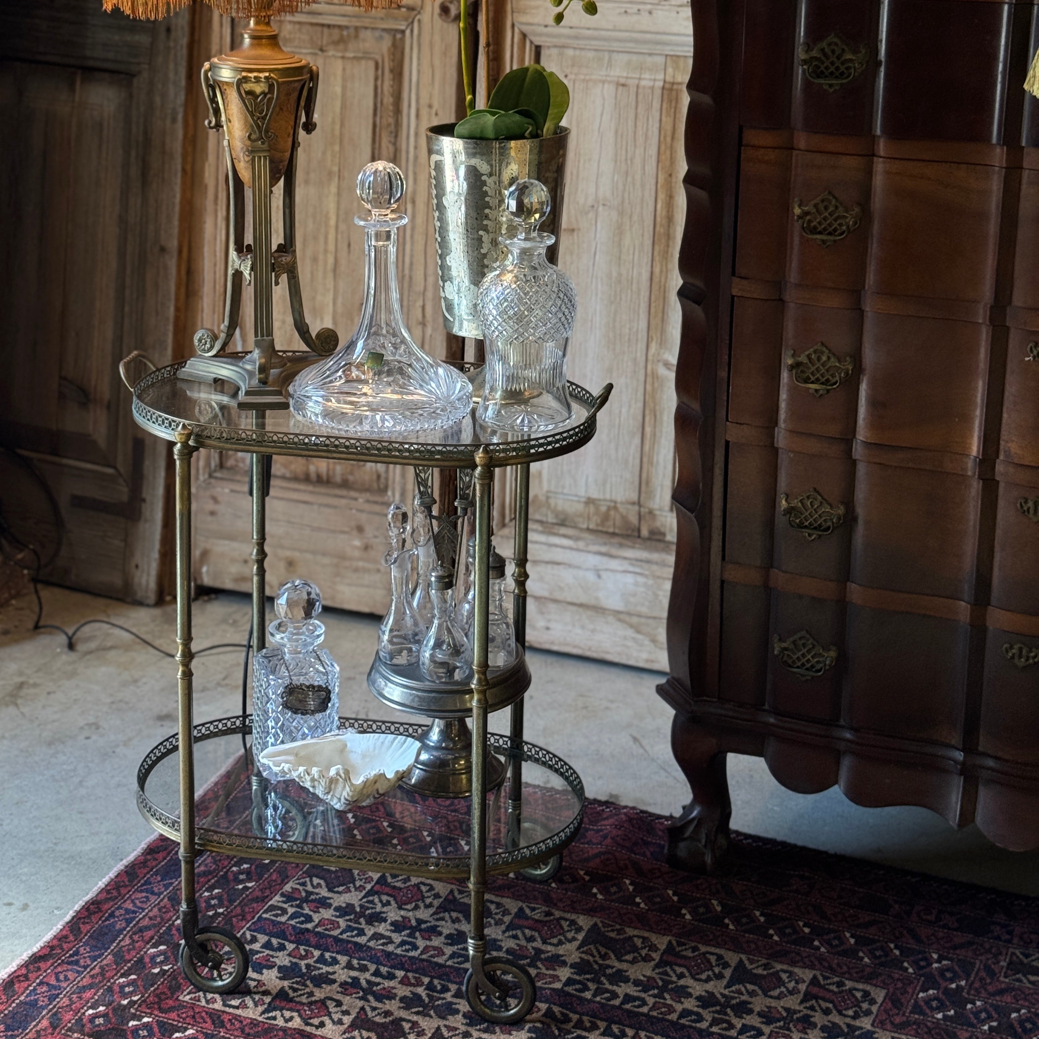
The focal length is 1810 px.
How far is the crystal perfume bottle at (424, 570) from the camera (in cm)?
224.2
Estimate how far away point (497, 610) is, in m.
2.258
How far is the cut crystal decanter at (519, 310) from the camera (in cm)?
206.2
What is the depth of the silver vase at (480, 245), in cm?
213.1
